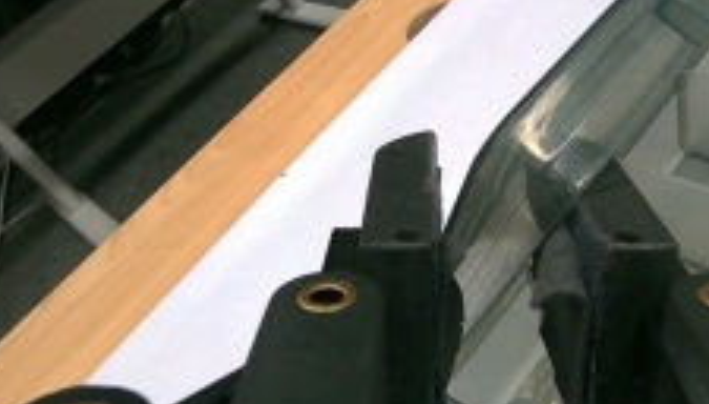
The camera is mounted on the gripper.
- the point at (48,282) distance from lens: 155cm
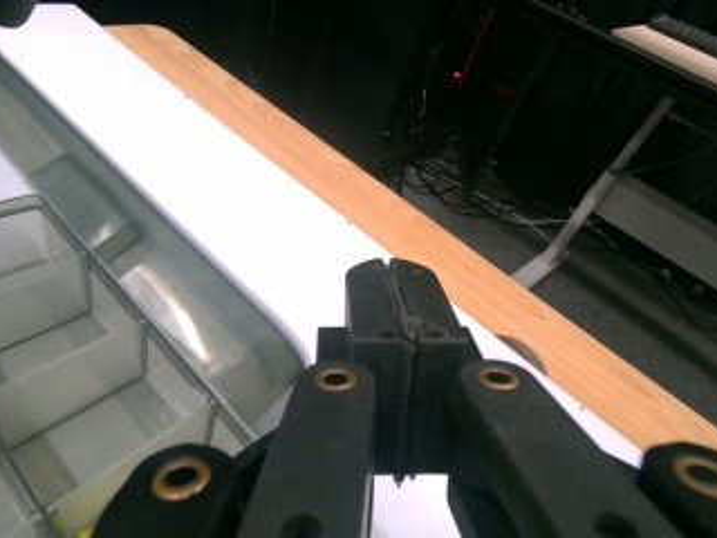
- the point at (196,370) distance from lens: 19cm
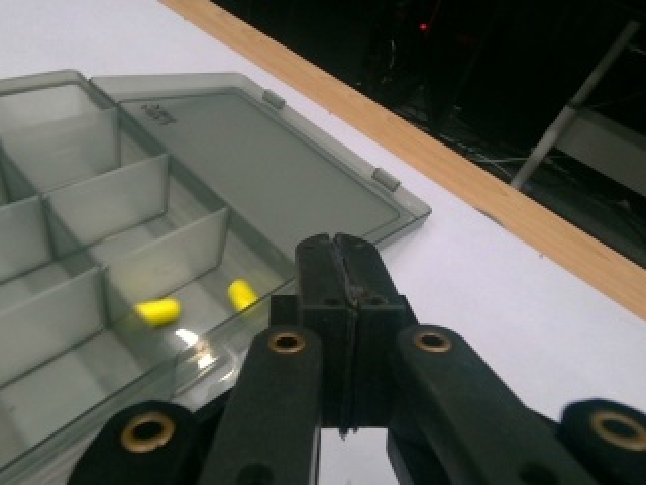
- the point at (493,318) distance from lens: 26cm
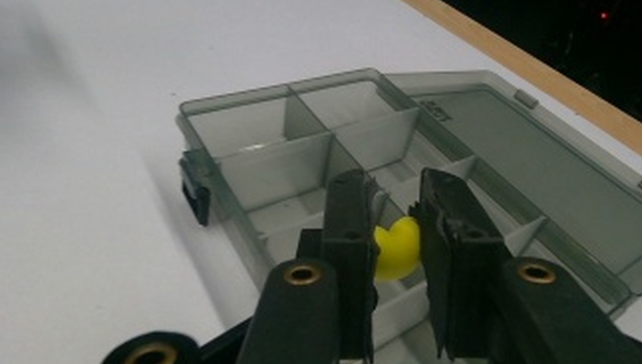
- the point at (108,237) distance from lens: 22cm
